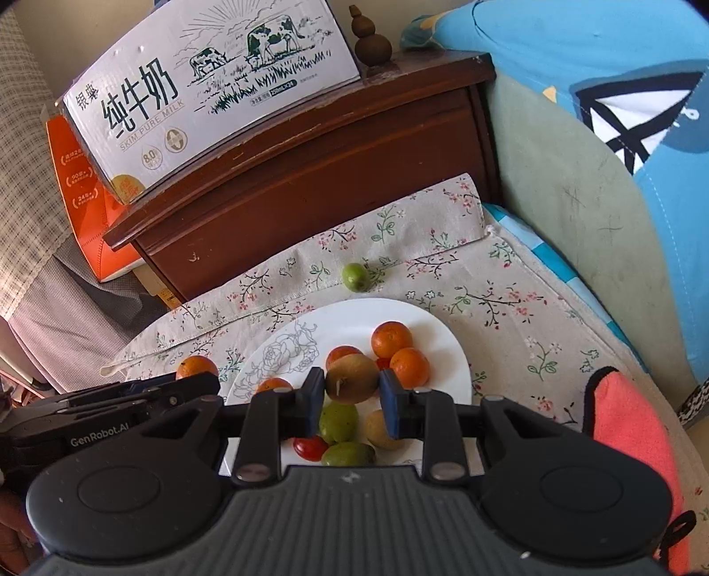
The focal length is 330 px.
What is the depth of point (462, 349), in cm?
23.0
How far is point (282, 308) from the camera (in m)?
0.373
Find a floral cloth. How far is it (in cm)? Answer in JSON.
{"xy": [532, 343], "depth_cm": 22.7}
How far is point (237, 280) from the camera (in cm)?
37.3
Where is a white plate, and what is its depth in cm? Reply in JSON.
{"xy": [301, 344], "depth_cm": 30.2}
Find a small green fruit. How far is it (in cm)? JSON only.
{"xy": [355, 277], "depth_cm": 33.4}
